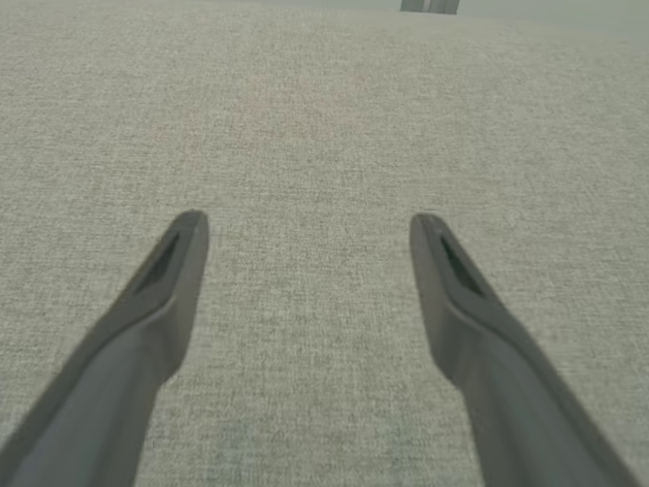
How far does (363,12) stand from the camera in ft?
1.217

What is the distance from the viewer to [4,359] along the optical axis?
0.514 ft

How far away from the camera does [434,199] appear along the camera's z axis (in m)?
0.221

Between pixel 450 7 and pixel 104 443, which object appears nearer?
pixel 104 443

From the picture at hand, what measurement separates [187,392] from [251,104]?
15.5cm

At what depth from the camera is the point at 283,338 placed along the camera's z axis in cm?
17.2

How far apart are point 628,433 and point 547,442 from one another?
124 millimetres

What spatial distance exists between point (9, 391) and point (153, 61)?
0.203m

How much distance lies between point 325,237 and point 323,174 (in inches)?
1.45

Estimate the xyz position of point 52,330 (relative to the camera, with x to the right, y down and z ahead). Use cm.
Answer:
(-9.1, 2.9, 16.4)

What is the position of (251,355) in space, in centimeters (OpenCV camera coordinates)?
(-2.4, 3.7, 16.7)

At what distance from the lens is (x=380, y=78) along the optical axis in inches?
11.27

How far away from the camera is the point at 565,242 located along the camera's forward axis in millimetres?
210

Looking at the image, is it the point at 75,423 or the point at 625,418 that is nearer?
the point at 75,423

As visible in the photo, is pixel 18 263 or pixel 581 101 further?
pixel 581 101

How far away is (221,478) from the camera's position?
144 mm

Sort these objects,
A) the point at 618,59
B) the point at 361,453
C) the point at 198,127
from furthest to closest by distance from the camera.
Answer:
the point at 618,59 → the point at 198,127 → the point at 361,453

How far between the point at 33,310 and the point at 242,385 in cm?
7.8

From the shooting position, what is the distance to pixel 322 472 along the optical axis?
0.486ft

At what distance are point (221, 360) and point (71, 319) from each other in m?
0.054

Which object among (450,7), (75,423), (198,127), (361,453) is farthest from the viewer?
(450,7)

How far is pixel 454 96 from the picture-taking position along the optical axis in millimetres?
279

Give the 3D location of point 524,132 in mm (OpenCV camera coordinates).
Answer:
(103, -57, 260)
